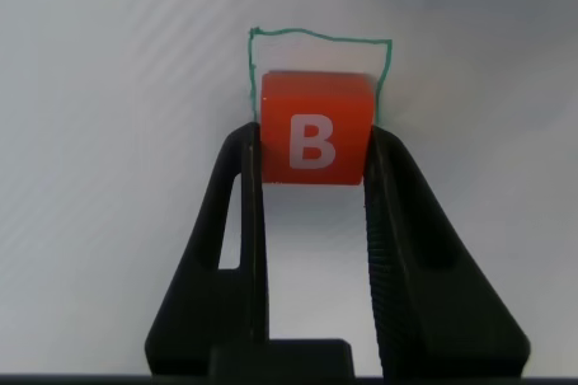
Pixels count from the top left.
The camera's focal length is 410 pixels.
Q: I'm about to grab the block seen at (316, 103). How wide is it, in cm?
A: Looks like 3.1 centimetres.
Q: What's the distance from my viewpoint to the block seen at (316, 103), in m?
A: It's about 0.111 metres away.
